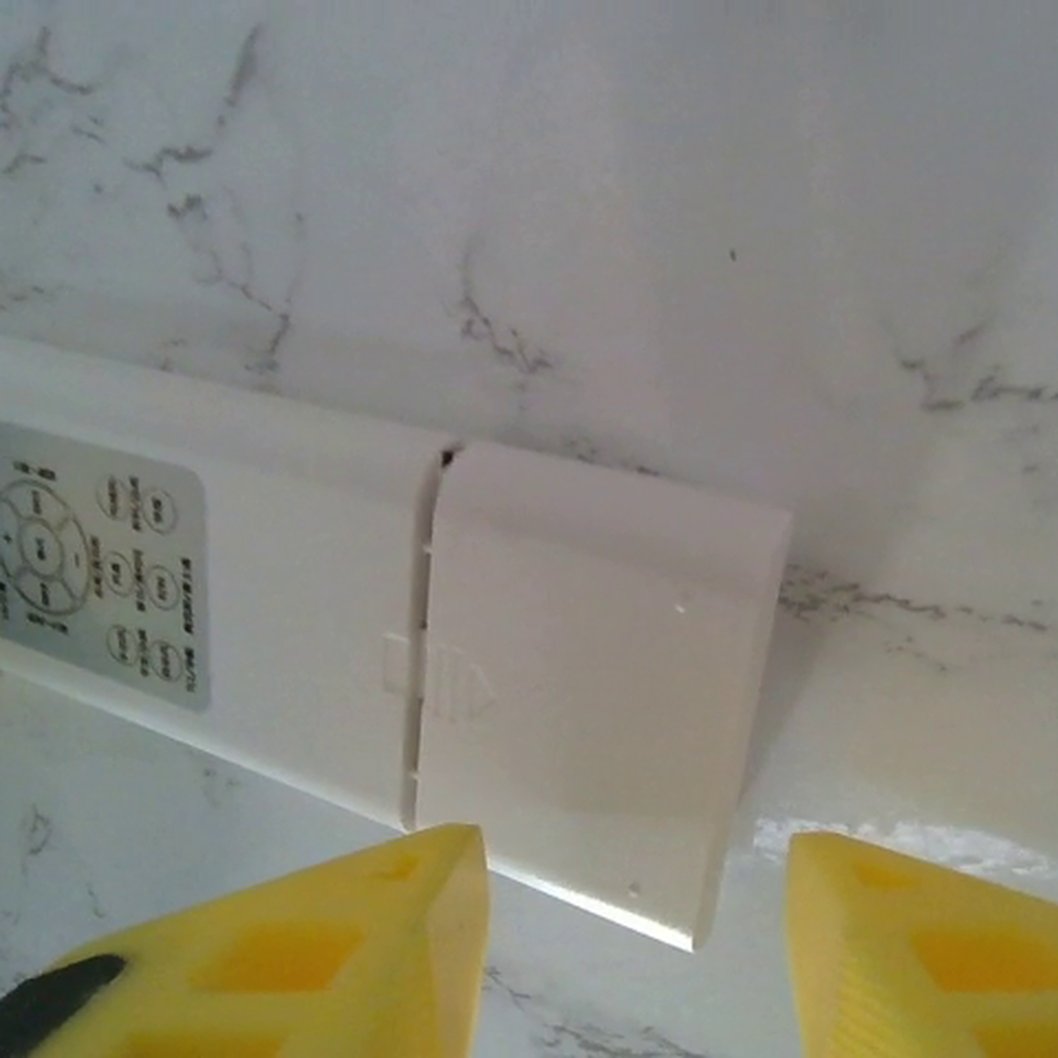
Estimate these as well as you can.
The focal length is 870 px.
Measure the width of the part-slid battery cover at (589, 662) from the image. Write numbers in words.
four centimetres

Estimate depth: the part-slid battery cover at (589, 662). Write numbers in words.
ten centimetres

